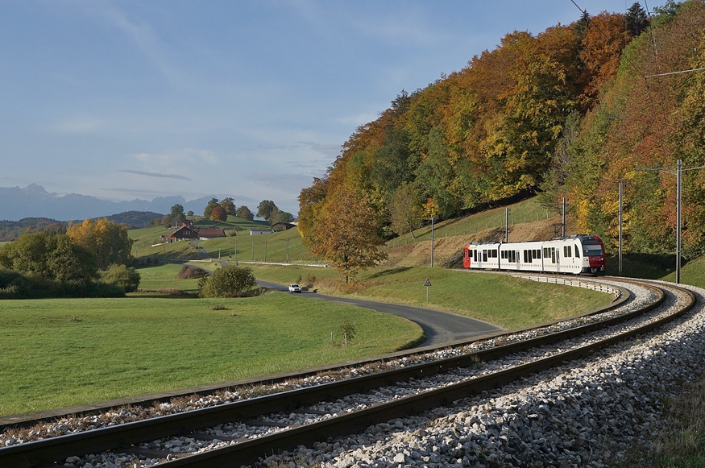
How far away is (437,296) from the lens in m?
51.9

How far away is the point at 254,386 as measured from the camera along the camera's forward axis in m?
10.6

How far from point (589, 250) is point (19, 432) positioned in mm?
42978

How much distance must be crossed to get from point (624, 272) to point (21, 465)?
166 ft

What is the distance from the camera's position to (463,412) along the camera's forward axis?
841 cm

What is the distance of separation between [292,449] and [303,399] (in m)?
2.32

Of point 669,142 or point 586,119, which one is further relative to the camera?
point 586,119

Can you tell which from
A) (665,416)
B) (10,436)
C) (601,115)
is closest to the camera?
(10,436)

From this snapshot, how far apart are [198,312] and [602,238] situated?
3563cm

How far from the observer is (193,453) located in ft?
22.9

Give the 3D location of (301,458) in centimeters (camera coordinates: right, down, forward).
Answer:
(-53, 235, 662)

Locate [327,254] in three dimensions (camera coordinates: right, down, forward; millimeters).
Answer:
(-2769, 2211, 69230)

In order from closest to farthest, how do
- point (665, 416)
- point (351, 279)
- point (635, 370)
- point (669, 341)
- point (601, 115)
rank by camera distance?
1. point (665, 416)
2. point (635, 370)
3. point (669, 341)
4. point (601, 115)
5. point (351, 279)

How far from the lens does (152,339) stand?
3451 cm

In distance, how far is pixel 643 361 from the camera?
1229cm

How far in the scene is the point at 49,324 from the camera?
142ft

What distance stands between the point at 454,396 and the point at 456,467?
11.9ft

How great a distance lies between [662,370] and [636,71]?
5157cm

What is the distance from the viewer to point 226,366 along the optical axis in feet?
76.5

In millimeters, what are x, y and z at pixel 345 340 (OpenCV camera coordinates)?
(-342, 4916, 29151)

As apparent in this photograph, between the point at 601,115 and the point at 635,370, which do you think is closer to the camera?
the point at 635,370

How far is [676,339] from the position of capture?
1538cm

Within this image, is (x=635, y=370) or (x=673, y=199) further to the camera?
(x=673, y=199)
